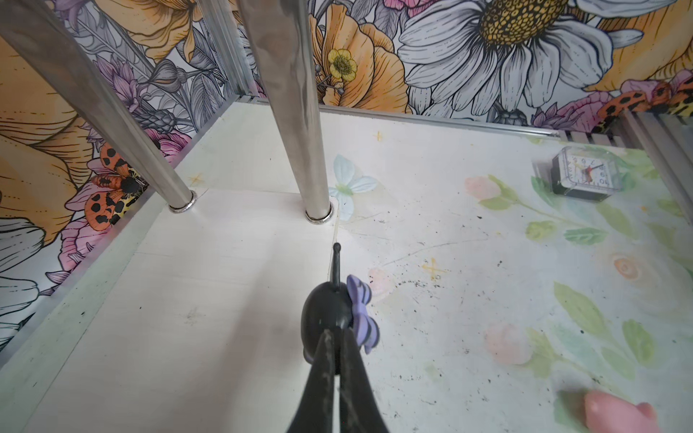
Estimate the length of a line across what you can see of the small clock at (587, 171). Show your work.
True size: about 6.5 cm
Endpoints: (582, 199), (592, 146)
Size in pixels = sqrt((592 - 582)^2 + (199 - 146)^2) = 54 px
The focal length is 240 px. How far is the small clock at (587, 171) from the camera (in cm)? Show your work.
Distance = focal length * true size / size in pixels = 240 * 6.5 / 54 = 28.9 cm
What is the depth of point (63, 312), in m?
0.28
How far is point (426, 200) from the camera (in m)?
0.34
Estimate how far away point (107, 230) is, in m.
0.37
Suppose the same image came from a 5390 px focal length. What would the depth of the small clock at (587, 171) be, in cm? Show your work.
Distance = focal length * true size / size in pixels = 5390 * 6.5 / 54 = 648.8 cm
